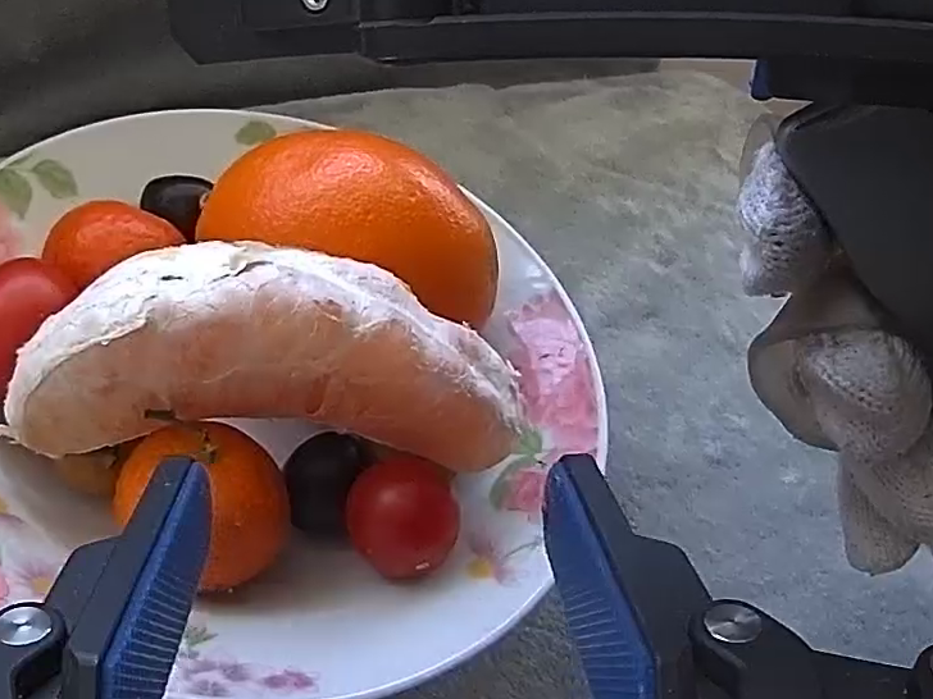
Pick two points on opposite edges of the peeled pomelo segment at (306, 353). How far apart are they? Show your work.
True span ≈ 9.8 cm
Edges: (25, 344), (506, 361)
Span in the image = √((506 - 25)² + (361 - 344)²) = 481 px
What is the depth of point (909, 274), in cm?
9.5
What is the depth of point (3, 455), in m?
0.158
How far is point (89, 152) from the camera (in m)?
0.221
